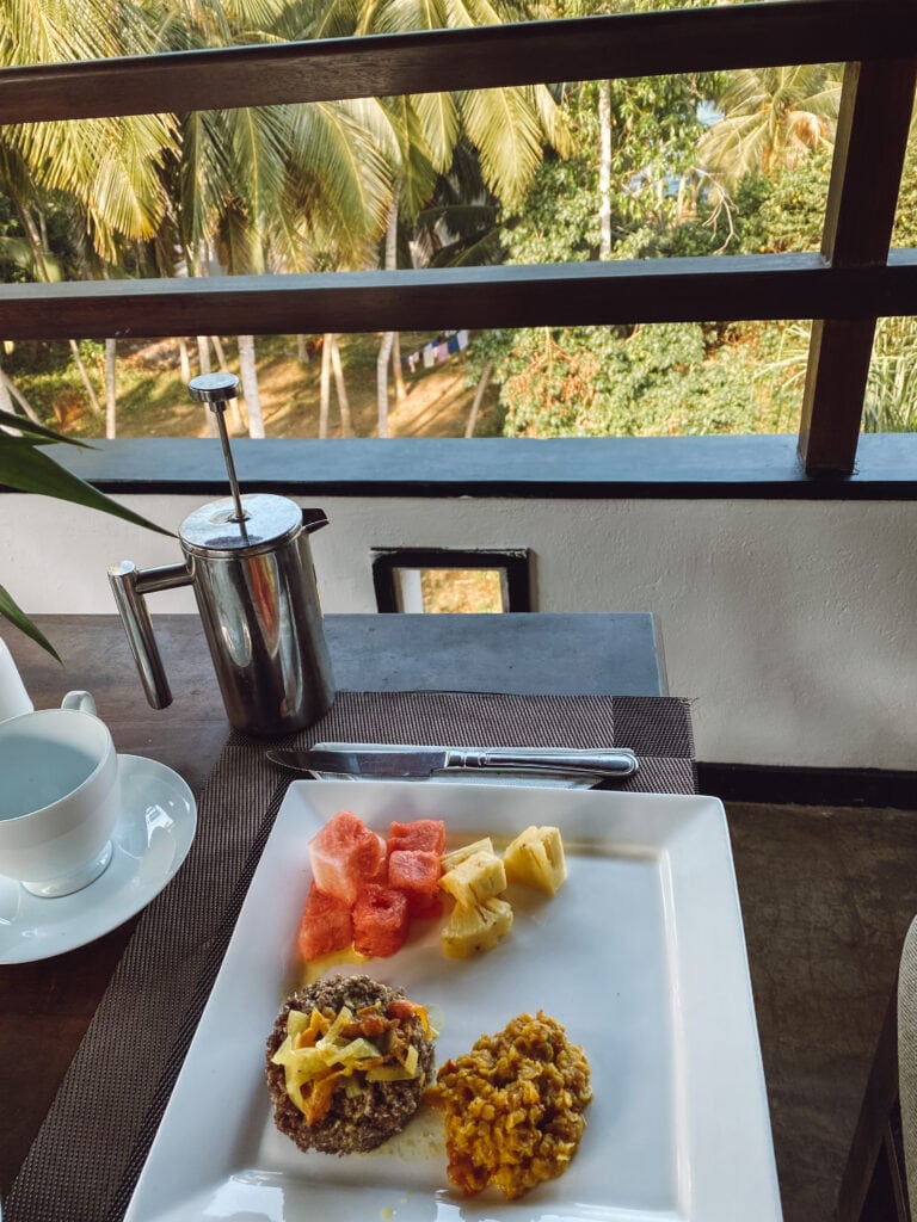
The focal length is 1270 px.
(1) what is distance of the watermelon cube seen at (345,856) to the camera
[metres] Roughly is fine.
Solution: Around 0.66 m
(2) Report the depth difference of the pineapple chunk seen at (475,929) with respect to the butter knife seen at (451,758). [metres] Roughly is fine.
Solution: Around -0.11 m
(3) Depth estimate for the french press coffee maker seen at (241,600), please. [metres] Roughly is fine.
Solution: Around 0.72 m
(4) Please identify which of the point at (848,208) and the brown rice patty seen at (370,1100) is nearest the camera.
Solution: The brown rice patty seen at (370,1100)
